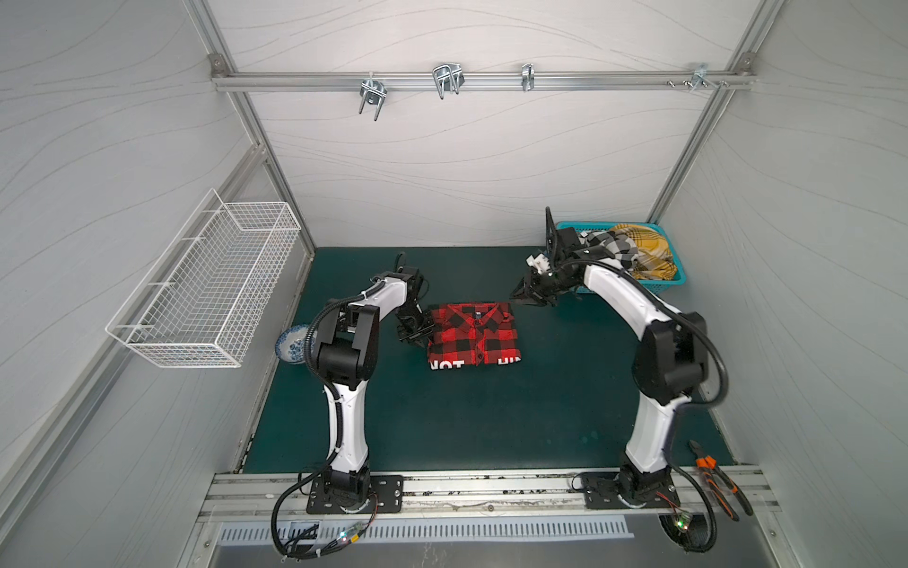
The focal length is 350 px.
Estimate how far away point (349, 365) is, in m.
0.561
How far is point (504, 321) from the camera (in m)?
1.018
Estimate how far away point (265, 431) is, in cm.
84.8
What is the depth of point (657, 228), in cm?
116.1
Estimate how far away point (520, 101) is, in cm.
89.4
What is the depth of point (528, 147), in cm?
98.9
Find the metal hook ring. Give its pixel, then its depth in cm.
(528, 84), 80.5 cm
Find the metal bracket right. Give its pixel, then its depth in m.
(700, 77), 0.790 m
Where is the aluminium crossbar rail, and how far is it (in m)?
(498, 80), 0.811 m
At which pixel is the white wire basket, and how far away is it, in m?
(208, 299), 0.702 m
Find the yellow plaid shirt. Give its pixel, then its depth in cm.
(655, 260), 107.0 cm
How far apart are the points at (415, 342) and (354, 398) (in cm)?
32.9
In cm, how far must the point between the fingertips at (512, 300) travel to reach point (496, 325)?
12.1
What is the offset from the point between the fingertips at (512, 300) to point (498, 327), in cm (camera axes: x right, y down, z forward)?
-2.7, 8.3, 8.9
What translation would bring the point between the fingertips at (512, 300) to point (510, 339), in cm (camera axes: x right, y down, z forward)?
0.4, 11.3, 5.7
